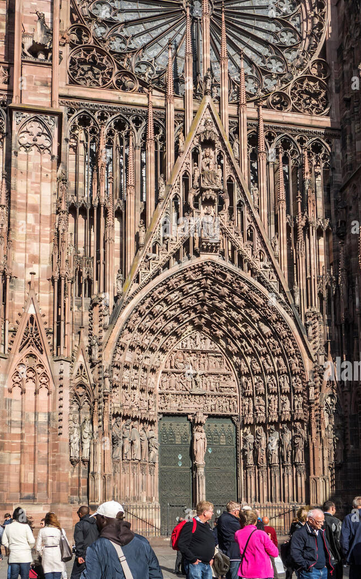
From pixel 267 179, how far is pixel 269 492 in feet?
26.6

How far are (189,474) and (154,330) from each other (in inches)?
146

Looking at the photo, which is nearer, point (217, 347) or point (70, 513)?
point (70, 513)

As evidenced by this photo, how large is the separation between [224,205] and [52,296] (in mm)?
5623

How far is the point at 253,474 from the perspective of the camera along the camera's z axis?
82.1ft

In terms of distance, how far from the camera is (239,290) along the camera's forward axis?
25.1 m

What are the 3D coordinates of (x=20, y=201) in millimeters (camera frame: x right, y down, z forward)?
(-3627, -2002, 22430)

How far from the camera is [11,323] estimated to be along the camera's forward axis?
21.5 m

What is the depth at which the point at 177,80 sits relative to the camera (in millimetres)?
26704

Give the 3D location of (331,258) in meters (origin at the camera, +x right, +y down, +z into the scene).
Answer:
(3.98, -0.82, 26.05)

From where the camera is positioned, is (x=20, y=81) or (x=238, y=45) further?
(x=238, y=45)

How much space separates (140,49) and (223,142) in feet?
12.9

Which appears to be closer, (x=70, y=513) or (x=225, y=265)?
(x=70, y=513)

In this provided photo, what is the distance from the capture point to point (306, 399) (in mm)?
24634

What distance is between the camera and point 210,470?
2513 cm

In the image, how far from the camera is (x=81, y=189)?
2457 centimetres

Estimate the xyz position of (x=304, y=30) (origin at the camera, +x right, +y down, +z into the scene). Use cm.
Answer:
(360, -749, 2834)

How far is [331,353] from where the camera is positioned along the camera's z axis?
25.2 meters

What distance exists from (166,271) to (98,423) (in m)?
4.13

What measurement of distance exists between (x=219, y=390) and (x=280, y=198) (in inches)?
206

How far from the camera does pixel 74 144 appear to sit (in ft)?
81.9
